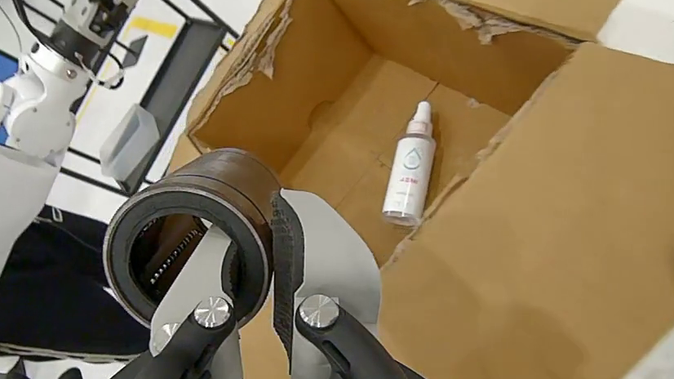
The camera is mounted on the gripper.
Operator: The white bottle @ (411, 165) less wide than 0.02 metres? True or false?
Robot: false
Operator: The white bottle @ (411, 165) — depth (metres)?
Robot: 0.406 metres
